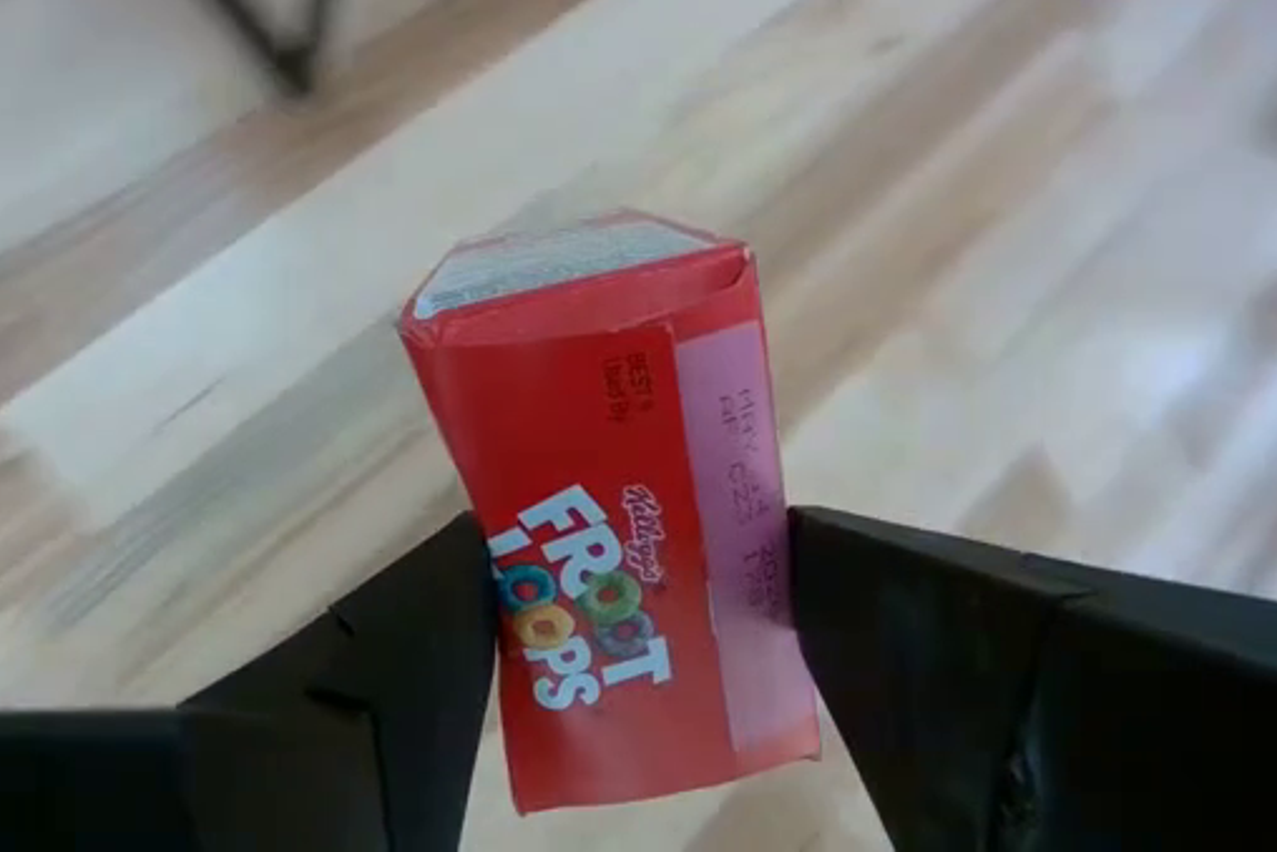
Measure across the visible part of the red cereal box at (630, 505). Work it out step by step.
Physical span ≈ 3.7 cm
Edge pixels: (486, 535), (779, 475)
Span in the image = √((779 - 486)² + (535 - 475)²) = 299 px
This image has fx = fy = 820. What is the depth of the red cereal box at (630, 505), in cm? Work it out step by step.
Distance = focal length · physical span / span in the image = 820 · 3.7 / 299 = 10.1 cm
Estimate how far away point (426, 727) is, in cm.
7.1
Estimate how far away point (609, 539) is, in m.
0.097
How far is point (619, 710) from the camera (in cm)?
9.9
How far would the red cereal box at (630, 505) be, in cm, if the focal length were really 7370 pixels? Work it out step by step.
Distance = focal length · physical span / span in the image = 7370 · 3.7 / 299 = 91.2 cm
